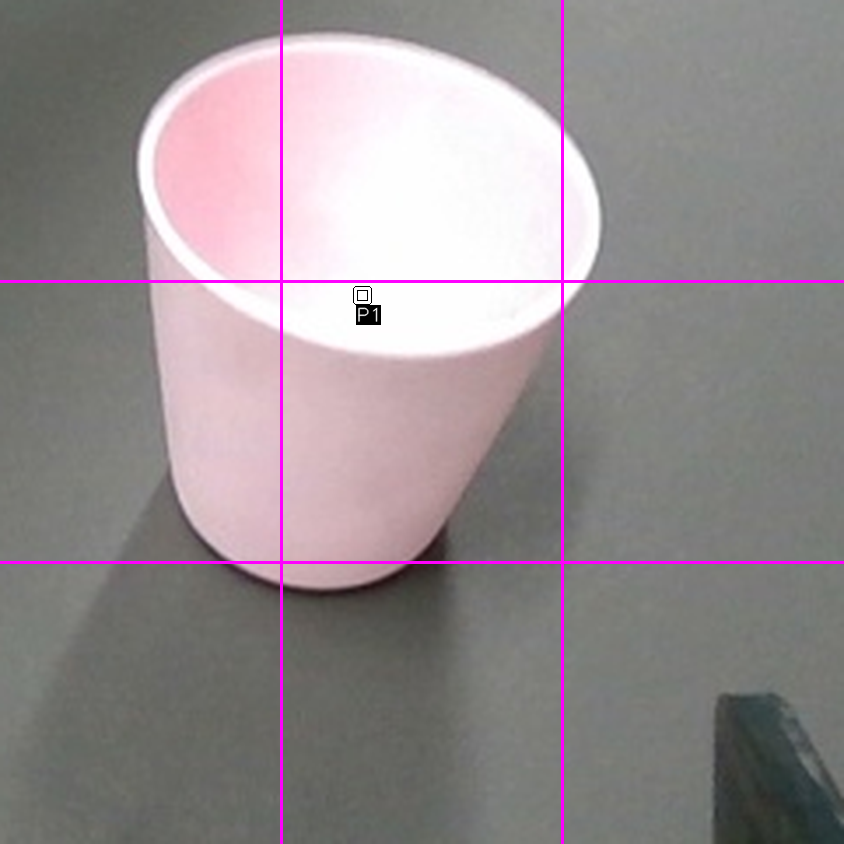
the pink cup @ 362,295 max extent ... 3.9 inches.
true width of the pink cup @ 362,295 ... 2.7 inches.
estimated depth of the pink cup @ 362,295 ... 10.6 inches.
